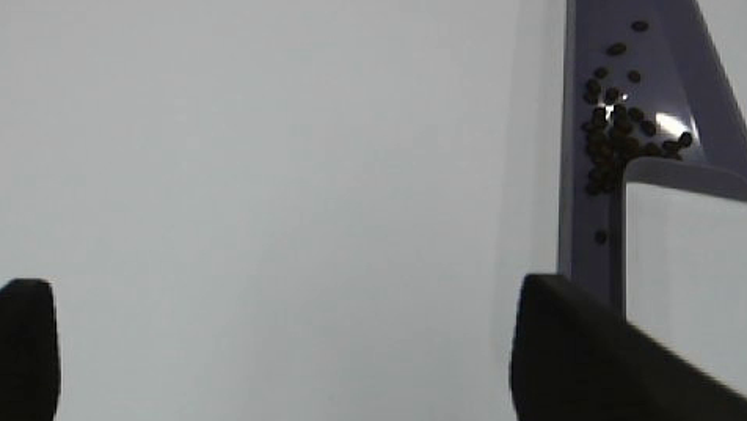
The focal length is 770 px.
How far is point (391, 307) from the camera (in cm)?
39.5
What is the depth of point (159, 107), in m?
0.472
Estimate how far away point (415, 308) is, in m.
0.395
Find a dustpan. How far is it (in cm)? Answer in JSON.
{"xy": [664, 84], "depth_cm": 47.7}
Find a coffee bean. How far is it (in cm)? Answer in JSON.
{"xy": [614, 134], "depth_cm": 45.3}
